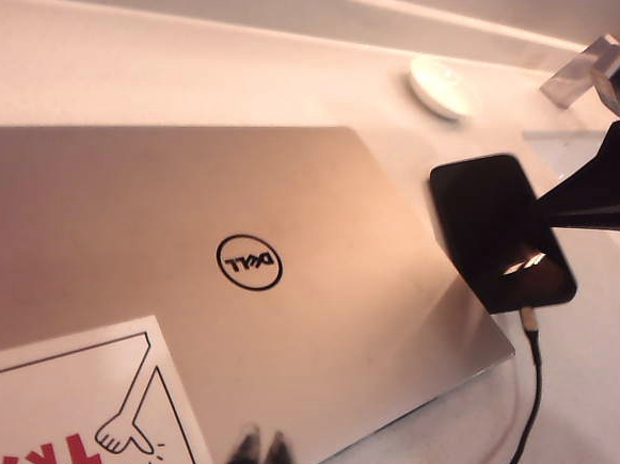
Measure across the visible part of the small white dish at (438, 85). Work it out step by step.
True span ≈ 9.5 cm
Edges: (410, 67), (475, 113)
Apparent span = √((475 - 410)² + (113 - 67)²) = 80 px
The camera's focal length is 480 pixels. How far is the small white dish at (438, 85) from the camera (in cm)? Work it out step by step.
Distance from the camera = focal length · true span / apparent span = 480 · 9.5 / 80 = 57.0 cm
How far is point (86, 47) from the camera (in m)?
0.36
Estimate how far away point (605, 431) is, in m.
0.36
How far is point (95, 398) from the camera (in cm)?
20.2
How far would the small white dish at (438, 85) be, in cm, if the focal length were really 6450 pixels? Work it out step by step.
Distance from the camera = focal length · true span / apparent span = 6450 · 9.5 / 80 = 765.9 cm
